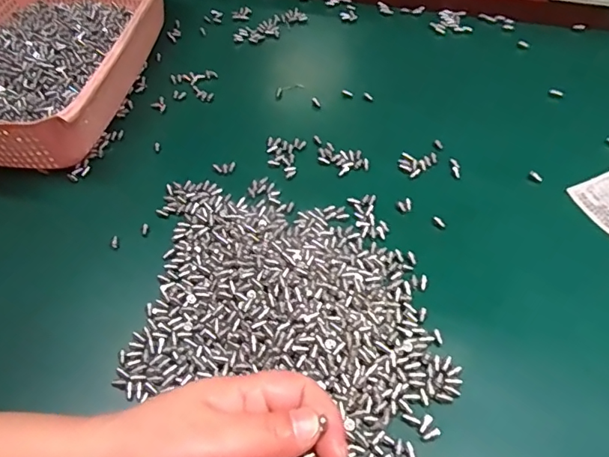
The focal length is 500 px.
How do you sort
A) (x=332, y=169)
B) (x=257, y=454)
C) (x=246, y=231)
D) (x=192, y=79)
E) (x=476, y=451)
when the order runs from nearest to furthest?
(x=257, y=454), (x=476, y=451), (x=246, y=231), (x=332, y=169), (x=192, y=79)

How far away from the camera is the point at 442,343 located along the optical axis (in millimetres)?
330

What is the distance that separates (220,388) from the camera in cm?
24.0

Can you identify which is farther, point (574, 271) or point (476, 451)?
point (574, 271)

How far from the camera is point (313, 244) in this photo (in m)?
0.36

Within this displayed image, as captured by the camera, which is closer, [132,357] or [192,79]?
[132,357]

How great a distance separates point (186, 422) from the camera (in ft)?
0.72

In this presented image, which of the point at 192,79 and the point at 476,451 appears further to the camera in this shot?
the point at 192,79

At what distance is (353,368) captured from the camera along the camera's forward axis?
12.12 inches

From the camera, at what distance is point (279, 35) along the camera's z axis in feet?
1.75

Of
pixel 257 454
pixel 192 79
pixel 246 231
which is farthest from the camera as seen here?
pixel 192 79

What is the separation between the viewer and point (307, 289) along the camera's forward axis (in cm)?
33.0

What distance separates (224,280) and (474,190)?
20.9 centimetres

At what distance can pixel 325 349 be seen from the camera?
0.31 meters

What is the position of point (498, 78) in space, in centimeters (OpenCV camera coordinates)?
(18.3, -14.4, 49.9)

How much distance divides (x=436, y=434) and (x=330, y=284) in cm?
10.5

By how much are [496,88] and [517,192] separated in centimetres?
13.5

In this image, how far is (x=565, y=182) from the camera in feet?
1.35

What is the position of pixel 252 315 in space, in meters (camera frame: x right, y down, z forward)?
(-0.034, 0.055, 0.319)

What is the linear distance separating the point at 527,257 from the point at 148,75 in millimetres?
375

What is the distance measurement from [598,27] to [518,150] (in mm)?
201

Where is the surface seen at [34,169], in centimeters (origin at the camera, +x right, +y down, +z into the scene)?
(-23.1, -5.0, 40.1)

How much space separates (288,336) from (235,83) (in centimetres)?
27.6
